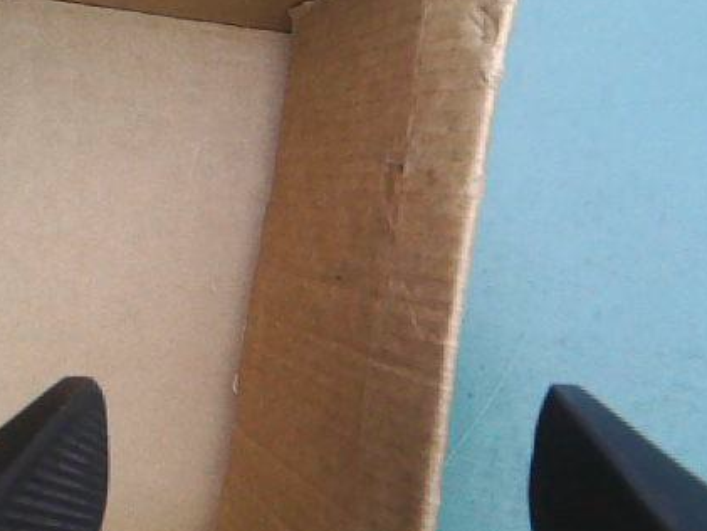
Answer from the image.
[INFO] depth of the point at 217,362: 26.8 cm.
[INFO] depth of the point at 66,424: 10.2 cm.
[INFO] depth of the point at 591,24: 27.3 cm.
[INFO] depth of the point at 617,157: 27.2 cm.
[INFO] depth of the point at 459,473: 27.1 cm.
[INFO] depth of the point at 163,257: 26.8 cm.
